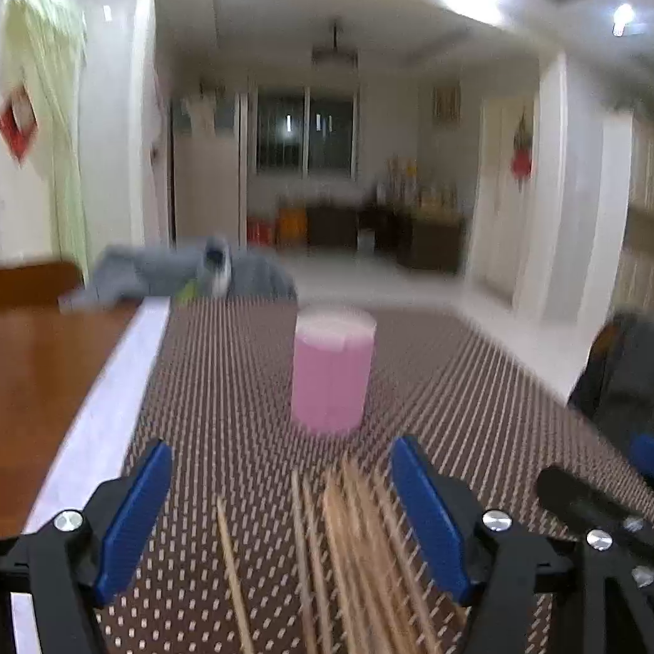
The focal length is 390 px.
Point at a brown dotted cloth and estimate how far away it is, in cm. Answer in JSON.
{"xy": [487, 424], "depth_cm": 40.4}
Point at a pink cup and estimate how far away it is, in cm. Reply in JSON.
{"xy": [333, 342], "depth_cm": 34.4}
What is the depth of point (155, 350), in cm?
54.4
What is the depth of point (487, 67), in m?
2.77
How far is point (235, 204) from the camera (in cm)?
352.6
